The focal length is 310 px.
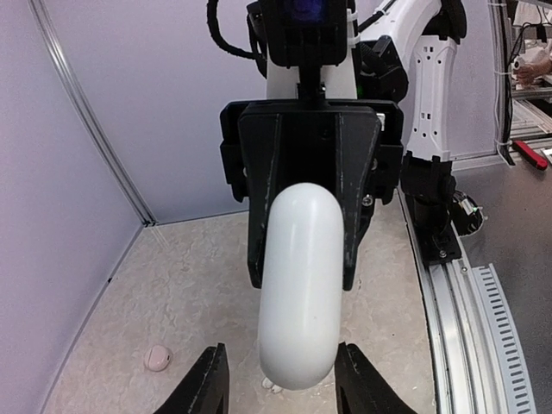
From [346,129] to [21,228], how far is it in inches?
27.71

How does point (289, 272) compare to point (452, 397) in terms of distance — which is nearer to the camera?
point (289, 272)

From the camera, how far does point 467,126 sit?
59.9 centimetres

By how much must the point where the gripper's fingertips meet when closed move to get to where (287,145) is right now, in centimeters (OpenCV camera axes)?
(0.4, -8.1, 5.3)

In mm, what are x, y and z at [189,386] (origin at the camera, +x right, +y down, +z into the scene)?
(-23, 46, 67)

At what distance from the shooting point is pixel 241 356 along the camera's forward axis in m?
0.43

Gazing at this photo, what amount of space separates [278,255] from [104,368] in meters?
0.59

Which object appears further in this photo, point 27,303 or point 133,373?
point 27,303

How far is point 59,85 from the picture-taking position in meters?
0.63

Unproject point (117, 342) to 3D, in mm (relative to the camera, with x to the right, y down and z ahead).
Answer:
(-322, 274, 517)

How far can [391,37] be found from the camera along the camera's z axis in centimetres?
25.4

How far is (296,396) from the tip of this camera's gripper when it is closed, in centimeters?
33.3

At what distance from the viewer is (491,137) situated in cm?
60.0

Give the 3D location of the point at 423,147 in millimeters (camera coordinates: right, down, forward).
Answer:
(219, -89, 416)

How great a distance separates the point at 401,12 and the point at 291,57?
0.812ft

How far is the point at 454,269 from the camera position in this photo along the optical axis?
1.395 ft

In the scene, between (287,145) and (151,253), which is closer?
(287,145)

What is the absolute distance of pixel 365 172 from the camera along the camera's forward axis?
0.11 metres

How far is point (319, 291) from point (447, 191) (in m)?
0.44

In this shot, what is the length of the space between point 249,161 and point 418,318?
386mm

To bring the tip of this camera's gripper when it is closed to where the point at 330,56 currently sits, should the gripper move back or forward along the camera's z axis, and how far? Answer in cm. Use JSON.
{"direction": "forward", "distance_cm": 2.7}

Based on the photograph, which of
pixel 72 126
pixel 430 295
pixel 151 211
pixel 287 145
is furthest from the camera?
pixel 151 211

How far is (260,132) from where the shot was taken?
0.13 m

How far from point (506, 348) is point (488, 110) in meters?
0.53

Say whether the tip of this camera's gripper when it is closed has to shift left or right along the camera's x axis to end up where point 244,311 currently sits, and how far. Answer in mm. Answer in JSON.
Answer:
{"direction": "left", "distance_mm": 57}

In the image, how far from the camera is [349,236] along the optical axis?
0.10 metres

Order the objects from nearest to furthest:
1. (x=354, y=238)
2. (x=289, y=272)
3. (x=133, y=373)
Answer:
(x=289, y=272)
(x=354, y=238)
(x=133, y=373)
